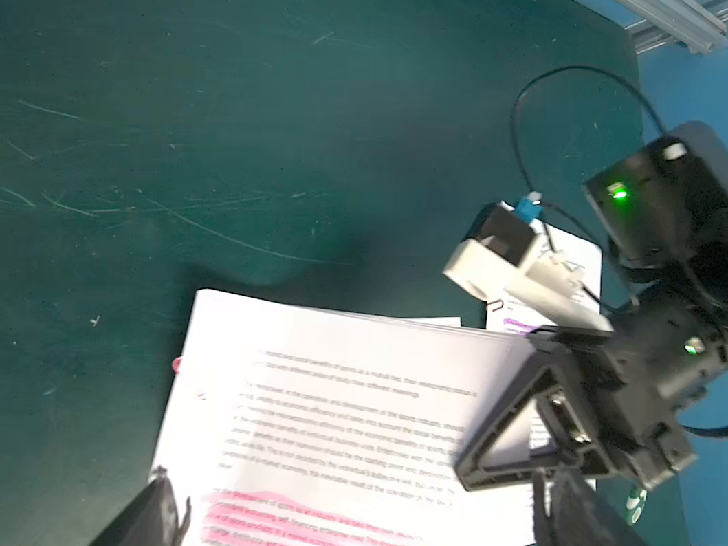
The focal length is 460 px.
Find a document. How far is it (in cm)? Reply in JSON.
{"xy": [322, 412], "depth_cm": 25.5}
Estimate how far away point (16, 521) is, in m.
0.217
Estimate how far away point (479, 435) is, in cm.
24.8
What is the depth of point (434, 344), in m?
0.258
